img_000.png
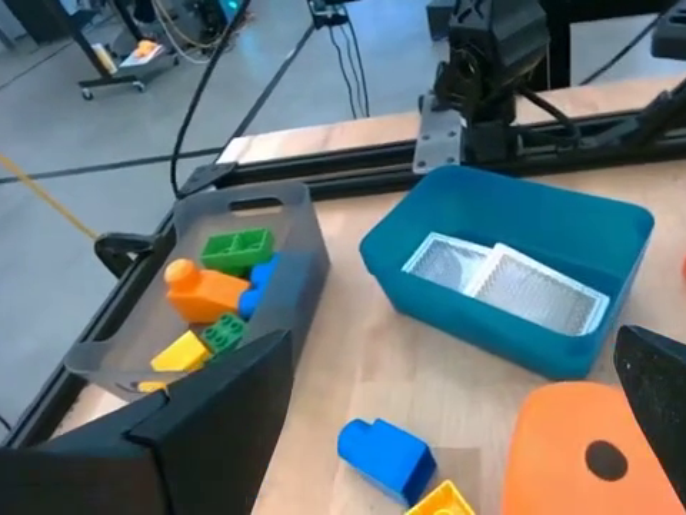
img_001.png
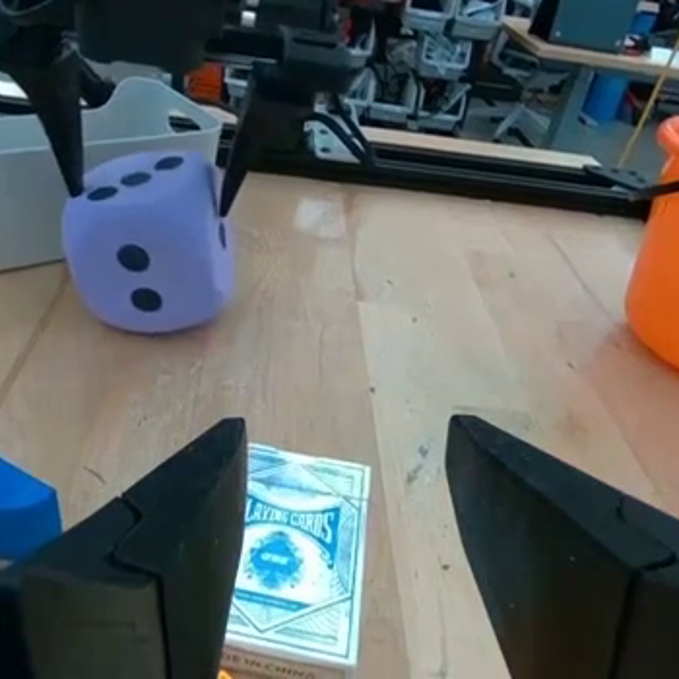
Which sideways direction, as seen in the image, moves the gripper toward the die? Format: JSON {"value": "left"}
